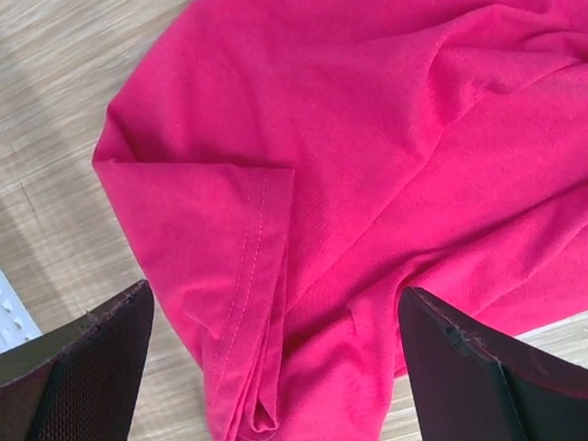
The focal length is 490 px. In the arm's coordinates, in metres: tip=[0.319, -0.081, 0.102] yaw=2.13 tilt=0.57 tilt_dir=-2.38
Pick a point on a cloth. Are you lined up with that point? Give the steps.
Cloth: at (380, 113)
Going straight down, the gripper lands at: (304, 219)
Error right in the image ≈ 0.032 m
Error up in the image ≈ 0.049 m
Image right, in the arm's axes = (cos(yaw), sin(yaw)) = (cos(2.13), sin(2.13)) = (-0.531, 0.848)
Image up, in the arm's axes = (-sin(yaw), cos(yaw)) = (-0.848, -0.531)
Move = error right * image right + error up * image up = 0.032 * (-0.531, 0.848) + 0.049 * (-0.848, -0.531) = (-0.059, 0.001) m
New position = tip + move = (0.319, -0.081) + (-0.059, 0.001) = (0.260, -0.080) m
Length of the move = sqrt((-0.059)^2 + 0.001^2) = 0.059 m
Lined up (within 0.02 m)? 0.059 >= 0.02, so no
